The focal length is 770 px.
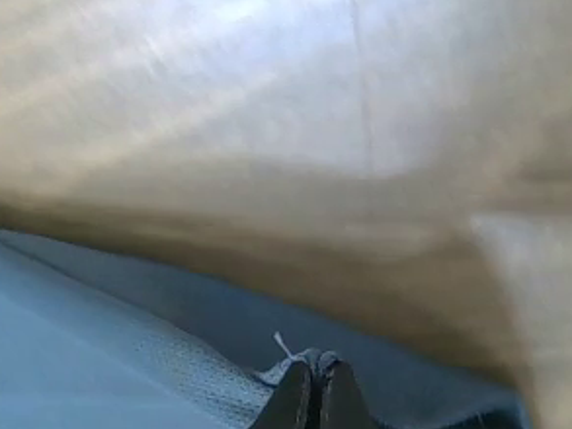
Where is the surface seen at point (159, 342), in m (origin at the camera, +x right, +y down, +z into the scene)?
(-0.035, 0.035, 0.213)

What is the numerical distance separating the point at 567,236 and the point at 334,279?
0.059 metres

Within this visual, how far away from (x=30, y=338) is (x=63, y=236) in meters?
0.044

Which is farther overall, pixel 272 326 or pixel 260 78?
pixel 272 326

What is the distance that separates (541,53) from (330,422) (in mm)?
88

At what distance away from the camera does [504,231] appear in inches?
6.66

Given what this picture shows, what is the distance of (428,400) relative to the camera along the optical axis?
0.180 meters

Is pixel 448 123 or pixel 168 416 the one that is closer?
pixel 448 123

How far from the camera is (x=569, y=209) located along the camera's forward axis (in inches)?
6.35

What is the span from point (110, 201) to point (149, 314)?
0.033 metres

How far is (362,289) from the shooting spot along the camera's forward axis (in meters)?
0.191

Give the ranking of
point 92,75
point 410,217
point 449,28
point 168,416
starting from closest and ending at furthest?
point 449,28 → point 410,217 → point 92,75 → point 168,416

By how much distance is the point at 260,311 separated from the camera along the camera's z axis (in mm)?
204

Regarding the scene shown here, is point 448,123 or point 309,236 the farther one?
point 309,236

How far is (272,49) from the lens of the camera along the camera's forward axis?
0.574ft

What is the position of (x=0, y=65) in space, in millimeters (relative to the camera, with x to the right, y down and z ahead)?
(-73, -38, 209)

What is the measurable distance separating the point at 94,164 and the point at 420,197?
0.292 ft

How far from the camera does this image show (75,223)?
0.221 metres

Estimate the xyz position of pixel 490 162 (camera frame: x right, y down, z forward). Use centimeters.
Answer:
(4.4, -1.1, 16.4)

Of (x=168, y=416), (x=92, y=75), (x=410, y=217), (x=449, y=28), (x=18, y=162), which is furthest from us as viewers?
(x=168, y=416)

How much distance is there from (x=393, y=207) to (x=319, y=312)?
0.125ft

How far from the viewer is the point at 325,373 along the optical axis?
0.136m

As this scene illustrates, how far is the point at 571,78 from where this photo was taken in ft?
0.494
